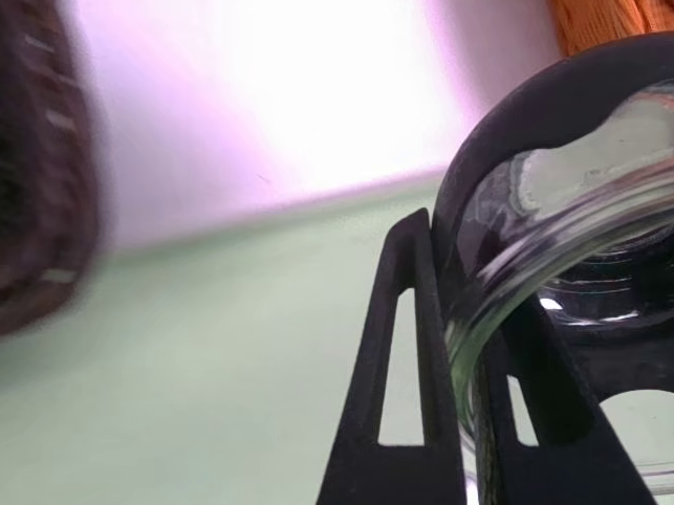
Prompt: Q: distance between the surface at (319, 241) and the surface at (175, 174), in millimeters? A rough figure will do. Leave out the unit.
Response: 68

Prompt: In this picture, how far from the camera is the surface at (175, 174), in millimeters? A rough figure will do. Leave out the unit.
Response: 296

Prompt: Quick sanity check: the surface at (113, 96) more than 400 mm out from the camera?
Response: no

Prompt: What depth would a depth sensor at the camera report for the surface at (2, 388), in millimeters? A rough figure will do. Leave out the unit.
Response: 265

Prompt: how far away is the surface at (347, 242) from the camera in this shot
In millimeters, please. A rough figure will do. Leave out the unit.
Response: 306

Prompt: Report the point-to-point distance between the surface at (2, 388) and the surface at (113, 96). In millimeters, please. A rough figure will do. Leave out the unit.
Response: 127

Prompt: How far is the surface at (319, 241) from where the picture was taken, in millimeters? A rough figure will do. Leave out the unit.
Response: 303

